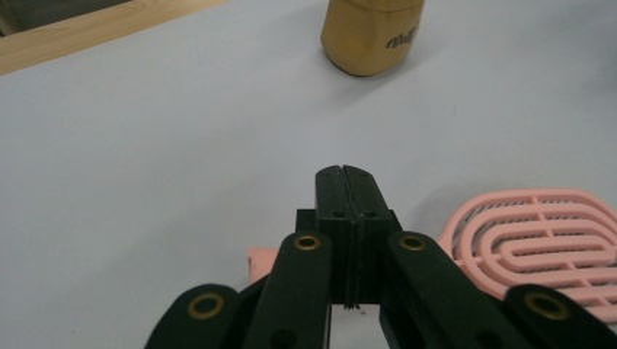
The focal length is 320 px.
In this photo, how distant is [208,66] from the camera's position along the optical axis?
0.279 metres

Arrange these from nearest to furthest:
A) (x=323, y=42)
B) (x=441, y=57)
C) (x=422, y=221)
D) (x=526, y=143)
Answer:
(x=422, y=221)
(x=526, y=143)
(x=323, y=42)
(x=441, y=57)

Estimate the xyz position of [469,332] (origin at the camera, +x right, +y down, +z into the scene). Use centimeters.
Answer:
(2.4, 2.3, 4.6)

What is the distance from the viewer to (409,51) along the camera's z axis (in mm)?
304

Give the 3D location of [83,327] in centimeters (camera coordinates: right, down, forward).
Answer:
(-11.7, 8.0, 16.3)

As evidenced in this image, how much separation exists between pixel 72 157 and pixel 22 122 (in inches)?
2.24

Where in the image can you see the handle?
(261, 261)

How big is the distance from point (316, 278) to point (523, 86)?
1.029 feet

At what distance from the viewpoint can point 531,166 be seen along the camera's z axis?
235mm

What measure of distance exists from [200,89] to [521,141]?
0.263 meters

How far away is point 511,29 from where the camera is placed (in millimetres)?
334

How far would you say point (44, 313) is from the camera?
16.5 cm

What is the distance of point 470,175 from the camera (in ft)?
0.748

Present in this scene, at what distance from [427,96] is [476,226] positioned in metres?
0.138

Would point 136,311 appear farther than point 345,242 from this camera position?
Yes

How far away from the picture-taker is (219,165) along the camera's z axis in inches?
8.74

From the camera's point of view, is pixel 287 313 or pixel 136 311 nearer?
pixel 287 313

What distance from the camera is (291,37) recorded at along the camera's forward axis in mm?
307
